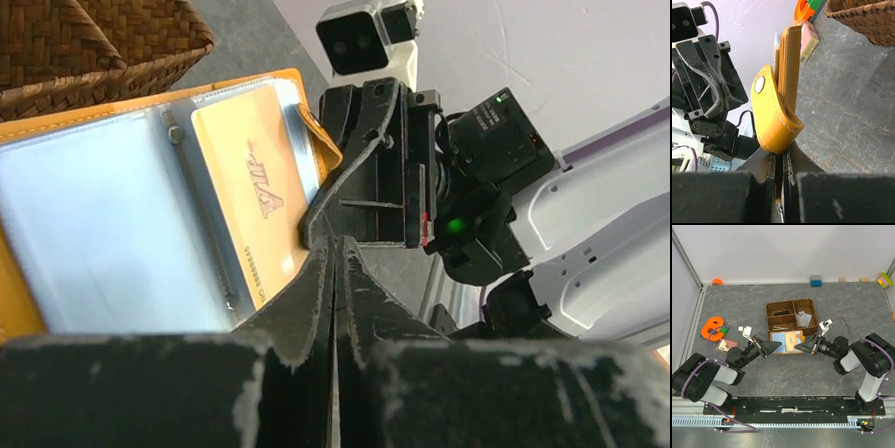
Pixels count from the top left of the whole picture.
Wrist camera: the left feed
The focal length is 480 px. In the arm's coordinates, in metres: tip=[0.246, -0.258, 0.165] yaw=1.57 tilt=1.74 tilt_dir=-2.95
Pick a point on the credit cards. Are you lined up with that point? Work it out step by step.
Credit cards: pixel (253, 197)
Spot straight below the gripper: (68, 421)
Gap right in the image ≈ -0.012 m (measured in the arm's xy plane; from this camera angle, the point appears right of the landing spot)
Gap up in the image ≈ 0.043 m
Image right, in the arm's axes = (cos(yaw), sin(yaw)) = (cos(1.57), sin(1.57)) = (0.001, 1.000)
Image up, in the arm's axes = (-sin(yaw), cos(yaw)) = (-1.000, 0.001)
Move = gap right · image right + gap up · image up = -0.012 · (0.001, 1.000) + 0.043 · (-1.000, 0.001) = (-0.043, -0.012) m
Target = tip + move = (0.246, -0.258) + (-0.043, -0.012) = (0.203, -0.270) m
Distance to move = √((-0.043)² + (-0.012)²) = 0.045 m
Lined up (within 0.02 m)? 0.045 ≥ 0.02, so no
